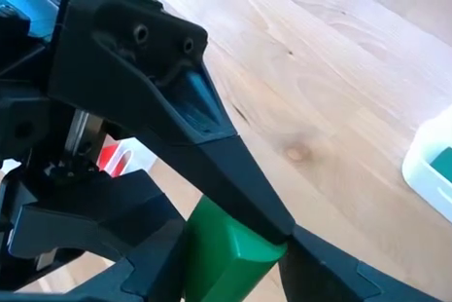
In the left-right direction, how far is the green block at <221, 263> from the fingers?
left 0.5 cm
Estimate depth: the green block at <221, 263>.
8.9 cm
